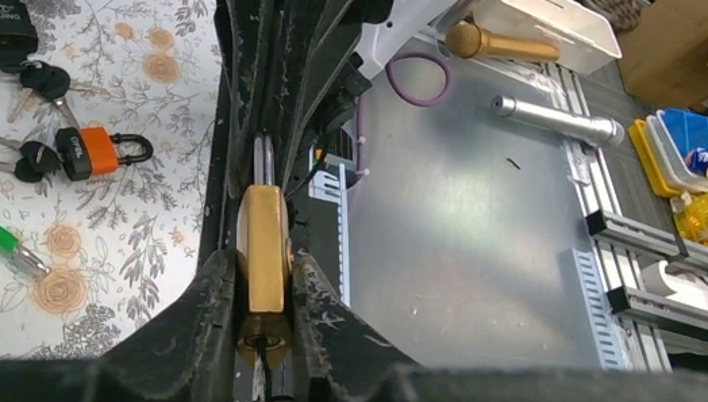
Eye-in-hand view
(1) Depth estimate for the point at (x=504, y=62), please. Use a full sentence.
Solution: The photo places the point at (x=504, y=62) at a depth of 0.937 m.
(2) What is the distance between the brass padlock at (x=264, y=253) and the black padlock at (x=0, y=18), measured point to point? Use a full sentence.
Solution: Going straight from the brass padlock at (x=264, y=253) to the black padlock at (x=0, y=18) covers 0.491 m.
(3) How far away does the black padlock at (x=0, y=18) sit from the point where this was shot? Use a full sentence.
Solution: The camera sees the black padlock at (x=0, y=18) at a depth of 0.475 m.
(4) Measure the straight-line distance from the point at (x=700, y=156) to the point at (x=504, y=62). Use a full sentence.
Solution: The distance from the point at (x=700, y=156) to the point at (x=504, y=62) is 2.170 m.
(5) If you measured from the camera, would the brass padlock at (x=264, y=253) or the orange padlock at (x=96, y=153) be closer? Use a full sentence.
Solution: Depth-wise, of the brass padlock at (x=264, y=253) and the orange padlock at (x=96, y=153), the nearer is the brass padlock.
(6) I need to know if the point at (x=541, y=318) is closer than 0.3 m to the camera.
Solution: no
